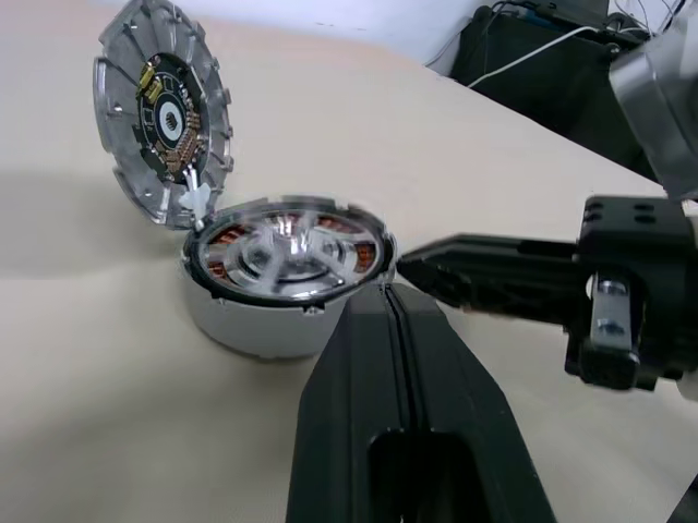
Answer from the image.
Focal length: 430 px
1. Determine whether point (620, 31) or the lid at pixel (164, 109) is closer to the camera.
the lid at pixel (164, 109)
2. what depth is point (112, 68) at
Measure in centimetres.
14.6 cm
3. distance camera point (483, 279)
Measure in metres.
0.154 m
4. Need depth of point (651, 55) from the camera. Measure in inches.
4.0 in
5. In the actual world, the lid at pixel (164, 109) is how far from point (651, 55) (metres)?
0.168 m
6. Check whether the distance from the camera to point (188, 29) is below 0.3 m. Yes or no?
yes
